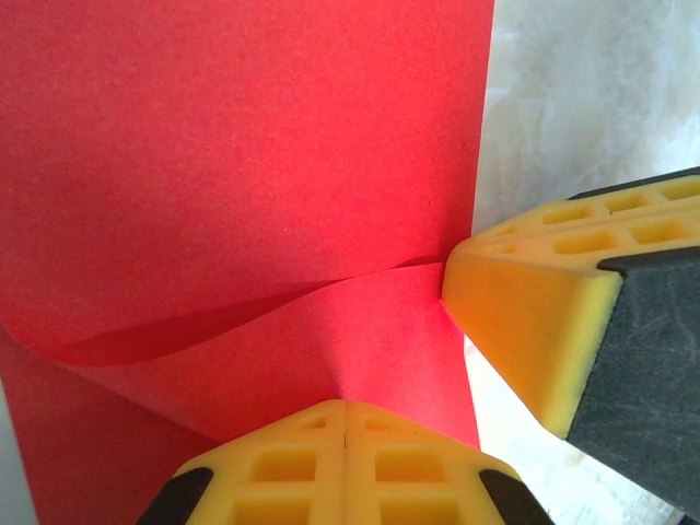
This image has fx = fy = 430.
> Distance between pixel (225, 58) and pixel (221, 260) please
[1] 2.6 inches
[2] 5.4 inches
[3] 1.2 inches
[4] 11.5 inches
3
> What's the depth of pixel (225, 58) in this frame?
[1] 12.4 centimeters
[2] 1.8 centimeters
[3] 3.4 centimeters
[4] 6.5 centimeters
4
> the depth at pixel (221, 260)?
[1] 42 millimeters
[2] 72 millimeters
2
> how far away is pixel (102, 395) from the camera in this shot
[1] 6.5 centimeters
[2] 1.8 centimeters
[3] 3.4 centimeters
1
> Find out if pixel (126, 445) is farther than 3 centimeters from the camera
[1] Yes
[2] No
1
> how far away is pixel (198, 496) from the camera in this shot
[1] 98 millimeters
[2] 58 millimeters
2
